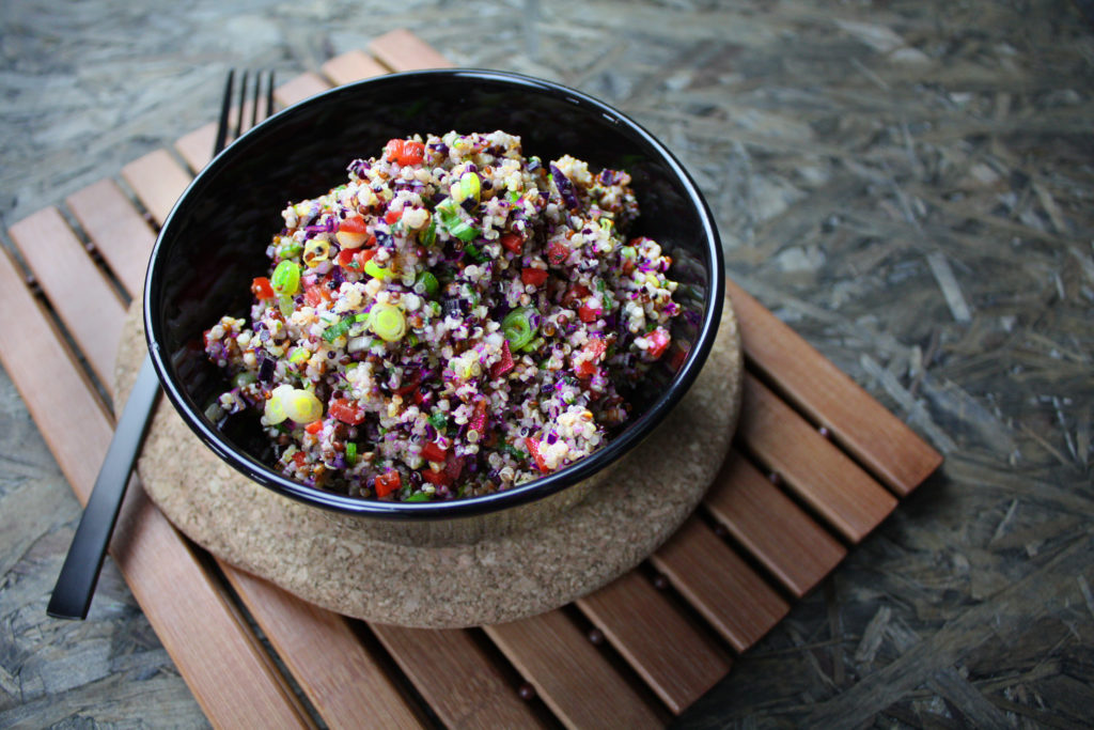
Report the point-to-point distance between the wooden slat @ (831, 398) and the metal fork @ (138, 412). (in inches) 9.4 inches
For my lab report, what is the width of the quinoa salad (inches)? 5.4 inches
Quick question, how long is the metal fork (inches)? 7.3 inches
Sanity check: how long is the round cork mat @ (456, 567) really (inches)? 6.5 inches
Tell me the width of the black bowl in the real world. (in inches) 7.0 inches
